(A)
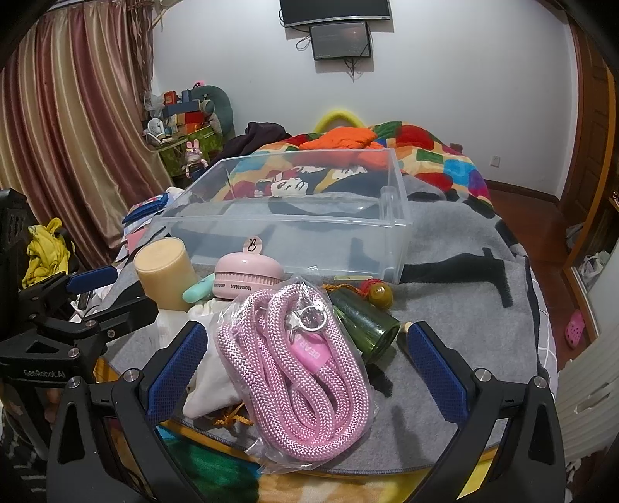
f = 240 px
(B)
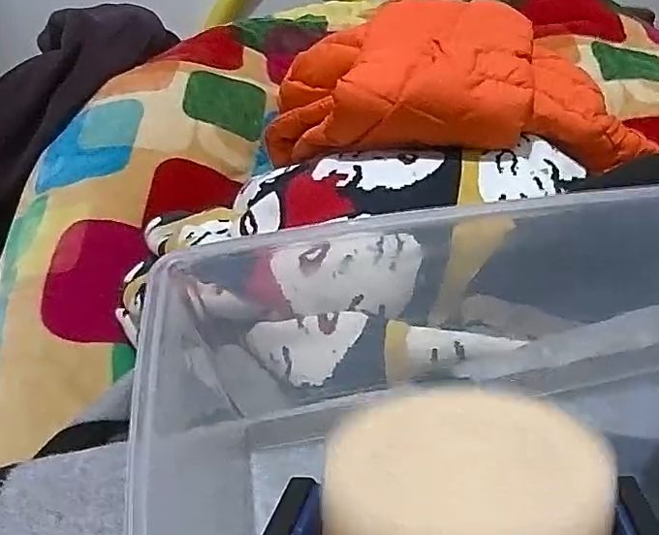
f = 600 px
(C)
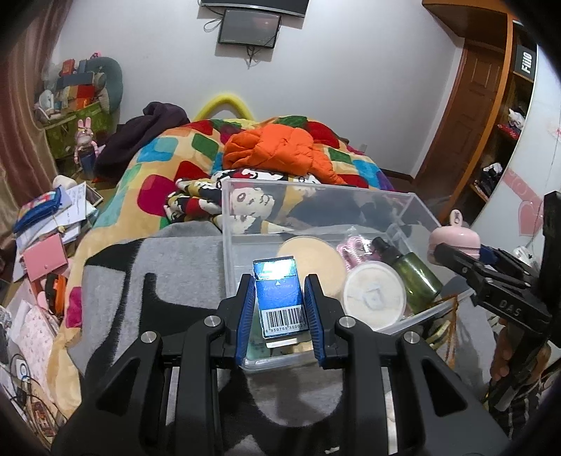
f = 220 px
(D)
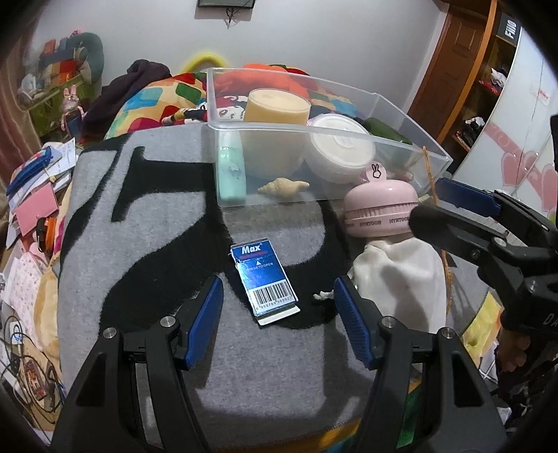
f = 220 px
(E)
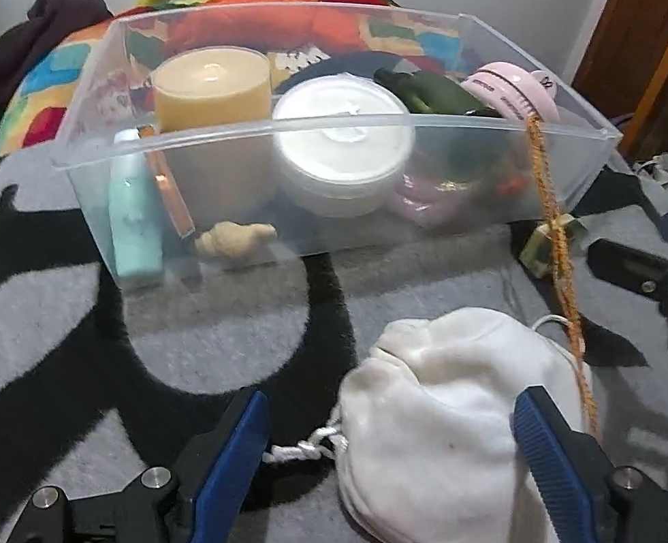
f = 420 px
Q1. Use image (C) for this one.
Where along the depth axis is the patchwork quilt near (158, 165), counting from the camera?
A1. 561 mm

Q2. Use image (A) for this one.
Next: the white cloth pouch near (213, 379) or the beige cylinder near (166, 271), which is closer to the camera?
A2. the white cloth pouch

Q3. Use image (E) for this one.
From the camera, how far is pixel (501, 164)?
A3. 178 mm

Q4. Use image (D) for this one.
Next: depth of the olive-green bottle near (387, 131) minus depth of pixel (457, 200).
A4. 58 mm

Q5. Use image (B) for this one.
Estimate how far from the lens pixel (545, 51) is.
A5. 455 mm

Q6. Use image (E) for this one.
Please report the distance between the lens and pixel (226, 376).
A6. 151 mm

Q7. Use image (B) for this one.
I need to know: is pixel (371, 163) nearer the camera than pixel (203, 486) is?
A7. no

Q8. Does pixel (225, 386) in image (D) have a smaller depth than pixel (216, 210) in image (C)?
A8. yes

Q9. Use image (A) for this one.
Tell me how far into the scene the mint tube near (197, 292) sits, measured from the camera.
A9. 190 mm

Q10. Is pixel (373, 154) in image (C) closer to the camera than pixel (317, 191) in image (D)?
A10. no

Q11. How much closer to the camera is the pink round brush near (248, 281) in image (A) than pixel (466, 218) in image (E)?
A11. 29 mm

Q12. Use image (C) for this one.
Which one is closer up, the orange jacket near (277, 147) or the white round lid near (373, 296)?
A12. the white round lid

